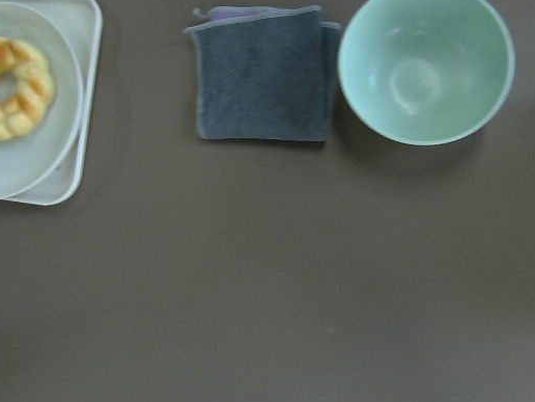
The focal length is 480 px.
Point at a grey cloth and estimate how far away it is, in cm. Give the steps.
Position in the image: (262, 74)
Opposite edges: (263, 6), (263, 139)
Size in the image = 139 - 6 = 133 px
Physical size ≈ 12.7 cm
Depth = focal length × physical size / size in the image = 480 × 12.7 / 133 = 45.8 cm
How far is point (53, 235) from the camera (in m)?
0.47
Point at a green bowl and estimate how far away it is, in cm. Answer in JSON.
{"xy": [426, 61], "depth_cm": 42.5}
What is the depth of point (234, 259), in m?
0.44
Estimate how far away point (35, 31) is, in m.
0.49
